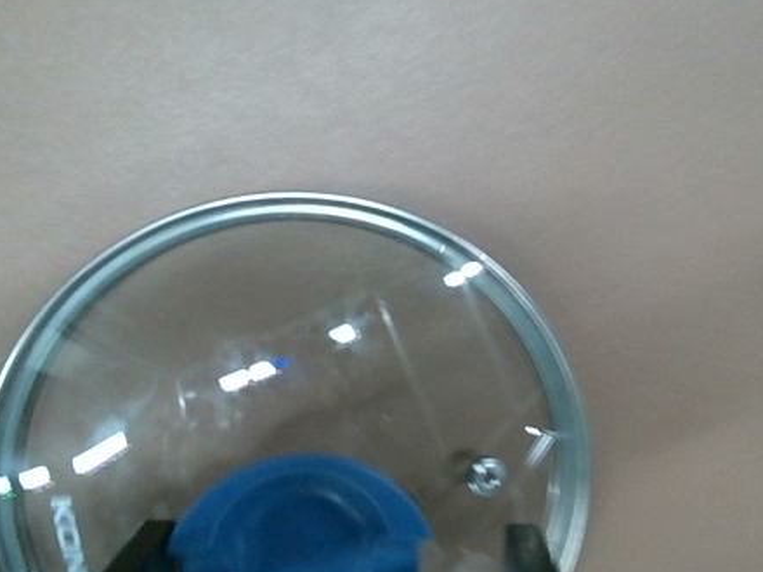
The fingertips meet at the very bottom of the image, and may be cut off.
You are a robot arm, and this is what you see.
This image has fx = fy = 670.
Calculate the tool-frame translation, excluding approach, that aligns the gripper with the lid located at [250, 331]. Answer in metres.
Go 0.030 m left and 0.047 m up.
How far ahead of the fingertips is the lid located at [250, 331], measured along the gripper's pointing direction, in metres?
Roughly 0.039 m ahead of the tips.
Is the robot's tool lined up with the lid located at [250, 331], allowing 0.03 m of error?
No.
